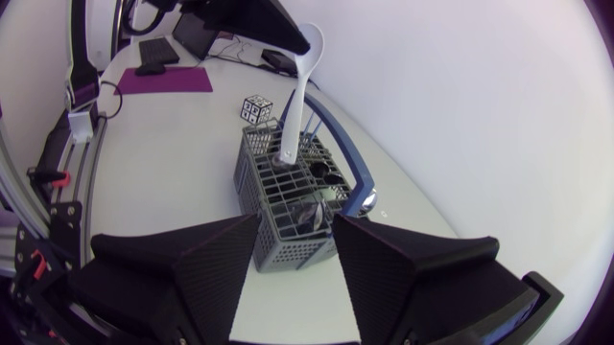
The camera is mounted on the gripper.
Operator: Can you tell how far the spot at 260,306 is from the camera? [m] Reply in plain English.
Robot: Seen from the camera, the spot at 260,306 lies at a depth of 0.259 m.
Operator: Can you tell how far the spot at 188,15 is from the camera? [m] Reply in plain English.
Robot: Seen from the camera, the spot at 188,15 lies at a depth of 0.971 m.
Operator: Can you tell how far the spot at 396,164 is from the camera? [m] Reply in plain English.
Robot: Seen from the camera, the spot at 396,164 lies at a depth of 0.740 m.
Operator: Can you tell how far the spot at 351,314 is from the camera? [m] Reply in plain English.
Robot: Seen from the camera, the spot at 351,314 lies at a depth of 0.286 m.
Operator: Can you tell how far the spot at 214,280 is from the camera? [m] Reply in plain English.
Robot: Seen from the camera, the spot at 214,280 lies at a depth of 0.066 m.
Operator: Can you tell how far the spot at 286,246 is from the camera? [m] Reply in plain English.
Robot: Seen from the camera, the spot at 286,246 lies at a depth of 0.243 m.
